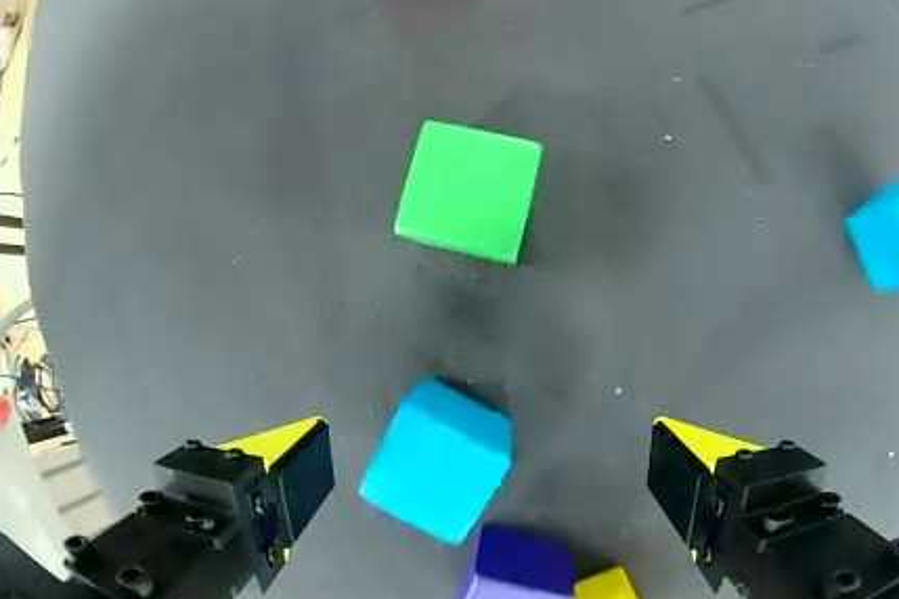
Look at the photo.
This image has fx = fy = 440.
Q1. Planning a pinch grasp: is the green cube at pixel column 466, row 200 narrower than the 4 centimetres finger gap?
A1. Yes

